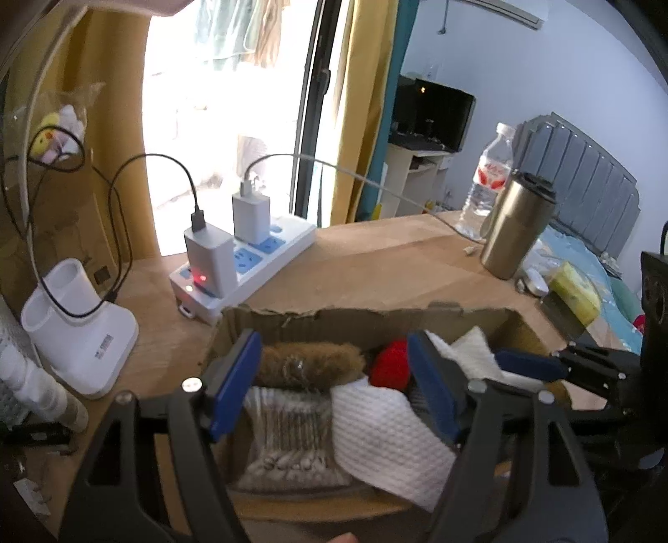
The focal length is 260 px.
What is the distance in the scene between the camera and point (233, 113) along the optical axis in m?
1.289

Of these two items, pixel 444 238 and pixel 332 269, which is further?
pixel 444 238

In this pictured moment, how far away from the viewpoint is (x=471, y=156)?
1.676 m

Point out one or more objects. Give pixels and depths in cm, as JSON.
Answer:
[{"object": "brown furry roll", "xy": [309, 363], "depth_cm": 15.0}]

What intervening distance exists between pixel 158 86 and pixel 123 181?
151.5 cm

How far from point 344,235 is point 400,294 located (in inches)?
5.22

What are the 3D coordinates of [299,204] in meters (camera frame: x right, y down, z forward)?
(-0.169, -0.336, 1.266)

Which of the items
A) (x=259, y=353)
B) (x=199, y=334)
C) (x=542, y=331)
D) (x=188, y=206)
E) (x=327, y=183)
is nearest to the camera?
(x=259, y=353)

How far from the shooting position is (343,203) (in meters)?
0.985

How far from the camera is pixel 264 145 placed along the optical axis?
1581 millimetres

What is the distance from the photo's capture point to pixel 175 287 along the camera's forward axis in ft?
0.741

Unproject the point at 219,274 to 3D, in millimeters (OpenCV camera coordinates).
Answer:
(-95, 3, 201)

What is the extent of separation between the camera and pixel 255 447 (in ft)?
0.376

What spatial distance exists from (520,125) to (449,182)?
0.826m

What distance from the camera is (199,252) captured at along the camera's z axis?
192 millimetres

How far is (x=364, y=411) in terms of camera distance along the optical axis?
12.1 centimetres

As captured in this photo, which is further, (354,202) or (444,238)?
(354,202)

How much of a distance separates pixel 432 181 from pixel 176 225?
183.2cm
